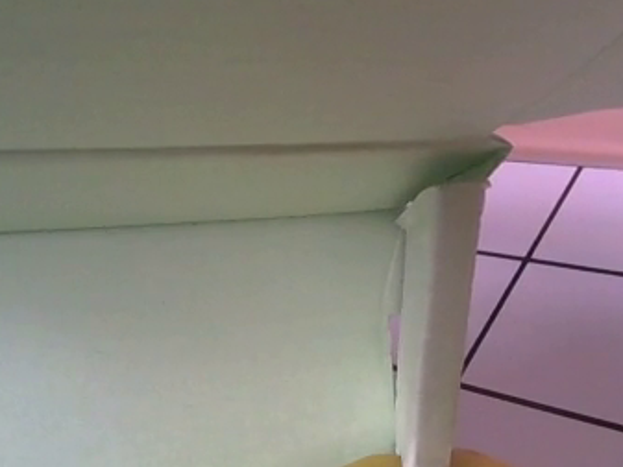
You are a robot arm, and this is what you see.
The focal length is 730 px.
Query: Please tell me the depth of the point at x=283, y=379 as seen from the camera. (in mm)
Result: Approximately 108 mm.
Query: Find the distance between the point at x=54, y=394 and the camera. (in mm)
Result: Approximately 108 mm.
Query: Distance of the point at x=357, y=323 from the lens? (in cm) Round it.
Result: Approximately 11 cm.
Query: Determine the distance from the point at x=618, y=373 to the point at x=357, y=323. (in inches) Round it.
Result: Approximately 11 in.
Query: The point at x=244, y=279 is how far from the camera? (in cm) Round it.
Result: Approximately 11 cm.
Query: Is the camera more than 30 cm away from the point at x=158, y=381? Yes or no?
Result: No.
